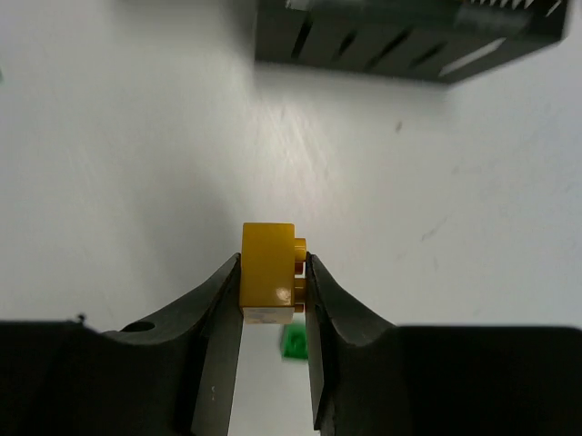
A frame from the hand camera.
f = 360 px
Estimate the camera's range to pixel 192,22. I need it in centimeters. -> 30.7 centimeters
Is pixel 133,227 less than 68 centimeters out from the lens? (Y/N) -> Y
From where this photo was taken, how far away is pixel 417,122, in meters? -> 0.343 meters
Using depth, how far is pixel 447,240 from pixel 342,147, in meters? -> 0.146 meters
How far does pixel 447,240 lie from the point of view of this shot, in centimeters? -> 36.5 centimeters
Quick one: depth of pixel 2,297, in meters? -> 0.323 meters
